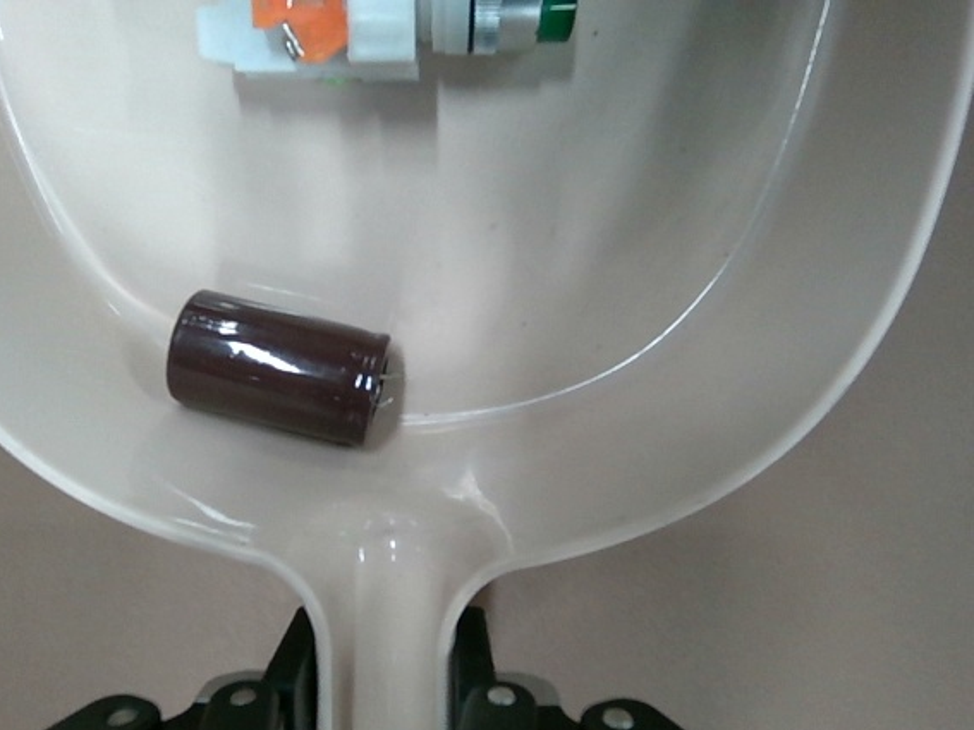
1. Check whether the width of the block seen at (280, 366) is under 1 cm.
No.
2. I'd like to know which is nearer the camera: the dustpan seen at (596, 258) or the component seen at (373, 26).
The component.
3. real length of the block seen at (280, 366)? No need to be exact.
About 5 cm.
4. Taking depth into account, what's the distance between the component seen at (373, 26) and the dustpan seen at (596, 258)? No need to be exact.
About 8 cm.
